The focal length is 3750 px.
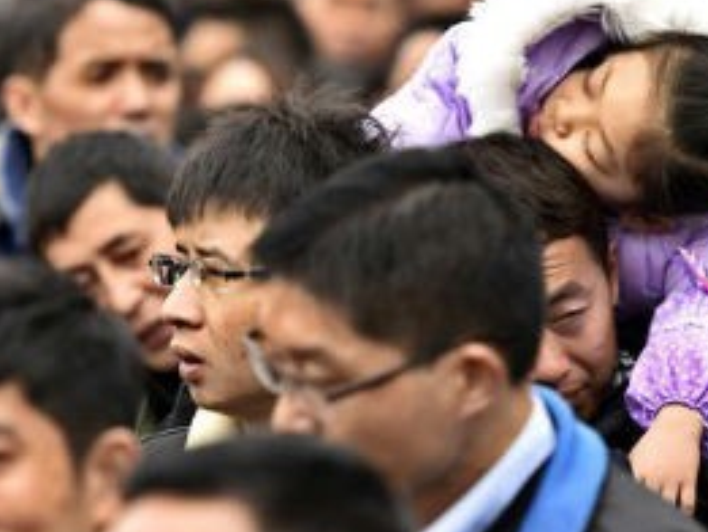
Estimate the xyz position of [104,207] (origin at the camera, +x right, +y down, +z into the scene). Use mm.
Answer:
(-505, -118, 7573)

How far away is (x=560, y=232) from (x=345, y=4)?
6.88 metres

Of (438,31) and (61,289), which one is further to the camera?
(438,31)

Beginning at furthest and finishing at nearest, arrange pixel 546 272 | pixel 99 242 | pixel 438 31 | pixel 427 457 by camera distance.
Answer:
1. pixel 438 31
2. pixel 99 242
3. pixel 546 272
4. pixel 427 457

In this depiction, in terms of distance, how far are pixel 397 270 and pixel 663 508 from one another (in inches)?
18.3

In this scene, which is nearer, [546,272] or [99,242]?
[546,272]

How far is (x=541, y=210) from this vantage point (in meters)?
5.59

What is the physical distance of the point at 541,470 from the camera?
4812 millimetres

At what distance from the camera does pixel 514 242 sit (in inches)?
190

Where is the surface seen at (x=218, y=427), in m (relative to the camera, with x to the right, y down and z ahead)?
(-0.21, 0.25, 5.89)

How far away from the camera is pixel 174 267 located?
20.3 feet

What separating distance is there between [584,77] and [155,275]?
40.9 inches

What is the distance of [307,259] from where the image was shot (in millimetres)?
4797

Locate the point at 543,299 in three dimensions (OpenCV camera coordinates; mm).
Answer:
(247, 44, 4878)

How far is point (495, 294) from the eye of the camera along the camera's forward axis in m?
4.78

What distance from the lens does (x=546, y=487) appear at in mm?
4785

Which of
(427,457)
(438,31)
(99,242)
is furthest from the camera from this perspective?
(438,31)

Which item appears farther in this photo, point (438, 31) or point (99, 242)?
point (438, 31)

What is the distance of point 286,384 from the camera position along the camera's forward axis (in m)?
4.78

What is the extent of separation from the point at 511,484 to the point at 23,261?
0.75 meters

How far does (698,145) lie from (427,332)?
3.49 ft

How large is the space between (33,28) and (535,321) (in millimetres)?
4241

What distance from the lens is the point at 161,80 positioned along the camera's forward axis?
8955 millimetres
